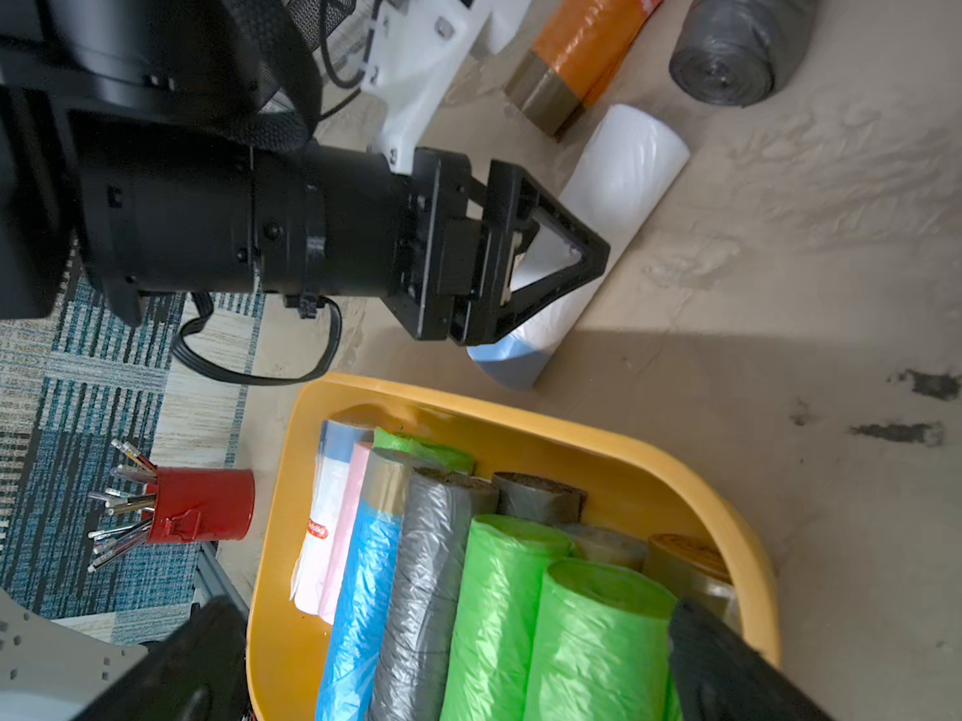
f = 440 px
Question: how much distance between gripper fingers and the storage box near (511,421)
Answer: ~107 mm

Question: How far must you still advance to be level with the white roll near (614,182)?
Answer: ~175 mm

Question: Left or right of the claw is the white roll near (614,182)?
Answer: right

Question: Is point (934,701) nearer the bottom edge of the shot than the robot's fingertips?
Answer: yes

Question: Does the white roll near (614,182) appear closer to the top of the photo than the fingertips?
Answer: yes

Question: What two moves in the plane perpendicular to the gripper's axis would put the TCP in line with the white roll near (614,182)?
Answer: right: 80 mm / up: 67 mm

